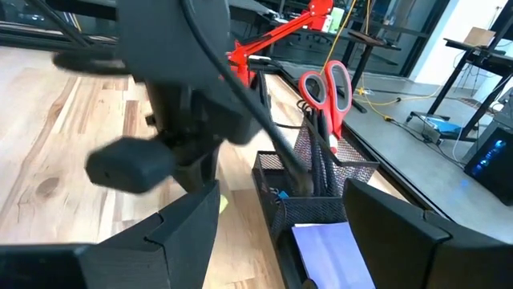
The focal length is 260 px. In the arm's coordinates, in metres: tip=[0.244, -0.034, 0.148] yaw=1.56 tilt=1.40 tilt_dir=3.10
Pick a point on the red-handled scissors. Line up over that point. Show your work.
Red-handled scissors: at (325, 87)
Spot straight below the gripper: below the image
Error right in the image ≈ 0.070 m
Error up in the image ≈ 0.223 m
Image right, in the arm's axes = (cos(yaw), sin(yaw)) = (cos(1.56), sin(1.56)) = (0.011, 1.000)
Image up, in the arm's axes = (-sin(yaw), cos(yaw)) = (-1.000, 0.011)
Move = error right · image right + error up · image up = 0.070 · (0.011, 1.000) + 0.223 · (-1.000, 0.011) = (-0.222, 0.072) m
Target = tip + move = (0.244, -0.034) + (-0.222, 0.072) = (0.022, 0.038) m
Length of the move = √((-0.222)² + 0.072²) = 0.233 m
Lined up already (within 0.02 m)? 0.233 ≥ 0.02, so no
